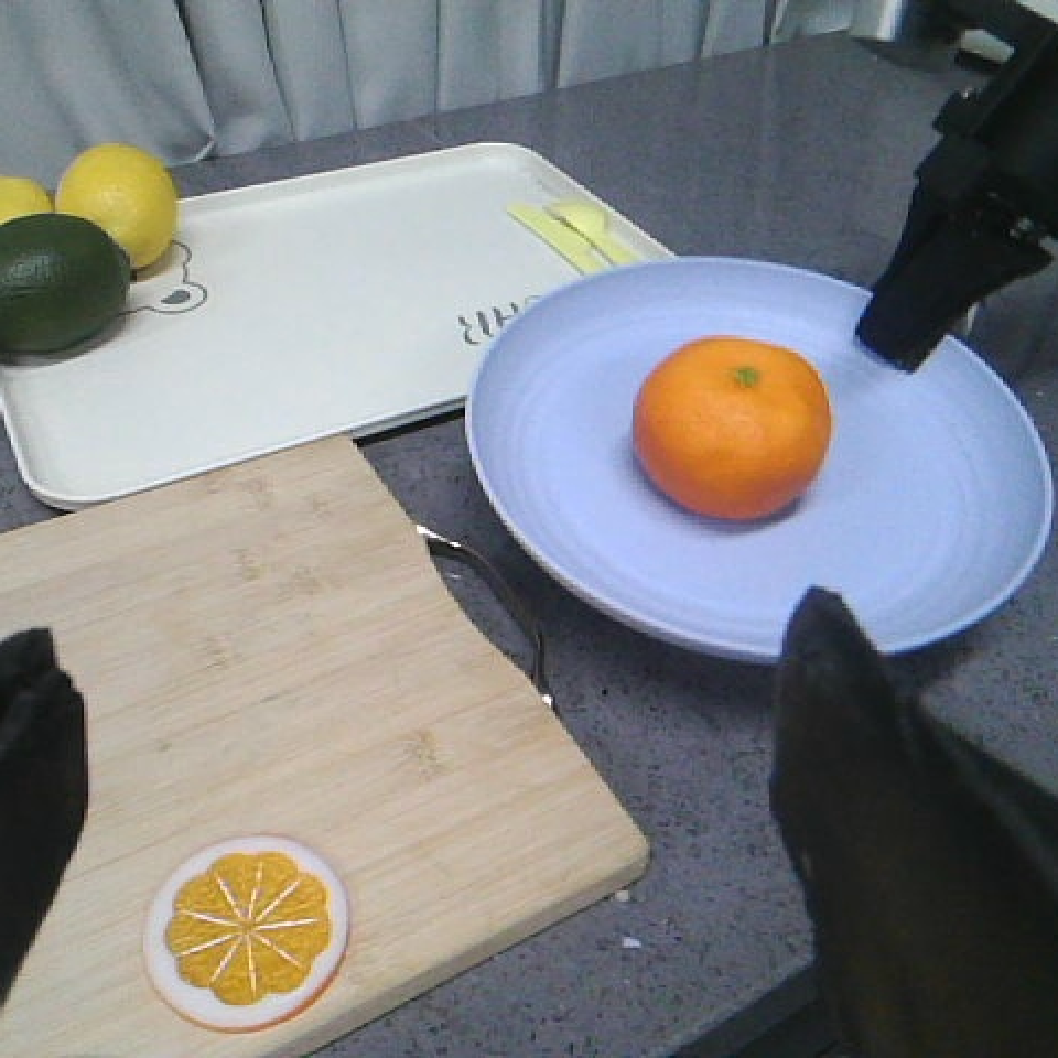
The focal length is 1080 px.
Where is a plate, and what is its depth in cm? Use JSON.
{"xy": [922, 519], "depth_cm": 45.8}
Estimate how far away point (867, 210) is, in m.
0.709
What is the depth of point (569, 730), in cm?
38.7
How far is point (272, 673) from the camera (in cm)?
39.0
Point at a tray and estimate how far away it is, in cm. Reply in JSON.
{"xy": [329, 303], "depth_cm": 61.2}
